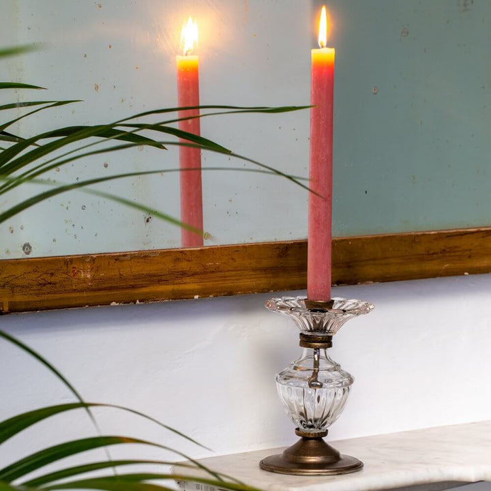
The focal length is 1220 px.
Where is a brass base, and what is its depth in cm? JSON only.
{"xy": [311, 459], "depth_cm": 116.9}
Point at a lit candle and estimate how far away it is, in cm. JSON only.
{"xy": [321, 168], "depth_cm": 115.1}
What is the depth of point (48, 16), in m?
1.126
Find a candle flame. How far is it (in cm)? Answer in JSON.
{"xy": [322, 28], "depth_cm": 118.1}
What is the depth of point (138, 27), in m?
1.159
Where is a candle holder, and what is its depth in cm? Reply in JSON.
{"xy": [314, 387], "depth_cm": 117.0}
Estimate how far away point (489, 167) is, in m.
1.362
